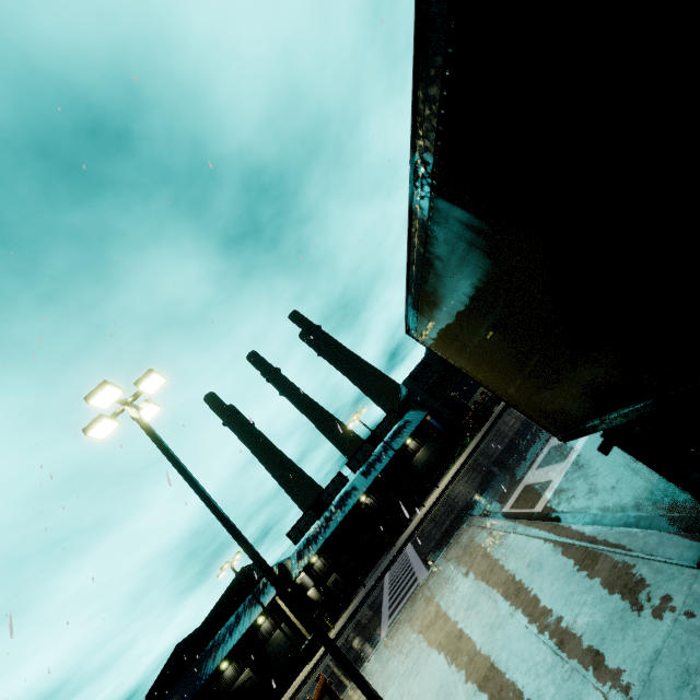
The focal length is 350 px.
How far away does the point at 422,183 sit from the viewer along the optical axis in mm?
3039

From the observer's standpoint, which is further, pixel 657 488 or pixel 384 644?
pixel 384 644

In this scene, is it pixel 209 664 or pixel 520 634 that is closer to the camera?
pixel 520 634

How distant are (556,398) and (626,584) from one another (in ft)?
6.35

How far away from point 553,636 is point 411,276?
4484 mm

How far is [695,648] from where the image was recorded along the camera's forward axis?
2521 mm

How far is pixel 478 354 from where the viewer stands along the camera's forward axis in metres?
4.78

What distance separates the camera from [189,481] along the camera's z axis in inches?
361

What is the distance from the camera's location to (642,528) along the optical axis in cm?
421

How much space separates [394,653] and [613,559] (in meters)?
7.56

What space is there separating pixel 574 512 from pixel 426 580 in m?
7.24

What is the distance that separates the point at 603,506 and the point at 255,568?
45.6 meters

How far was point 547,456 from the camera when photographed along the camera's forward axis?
989 cm

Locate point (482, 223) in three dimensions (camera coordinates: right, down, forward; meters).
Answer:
(1.11, -1.06, 2.94)

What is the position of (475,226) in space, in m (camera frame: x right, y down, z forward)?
(1.08, -1.06, 3.02)

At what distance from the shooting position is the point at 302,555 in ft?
133

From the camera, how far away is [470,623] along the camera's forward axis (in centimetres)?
612

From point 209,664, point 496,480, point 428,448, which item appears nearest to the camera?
point 496,480

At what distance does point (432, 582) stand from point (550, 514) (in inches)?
211

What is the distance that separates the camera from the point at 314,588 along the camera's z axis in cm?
4119

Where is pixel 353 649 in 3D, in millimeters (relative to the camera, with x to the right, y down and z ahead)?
(176, 13742, 16078)

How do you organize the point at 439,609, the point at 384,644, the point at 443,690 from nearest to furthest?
the point at 443,690 → the point at 439,609 → the point at 384,644

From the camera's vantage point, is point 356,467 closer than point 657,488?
No
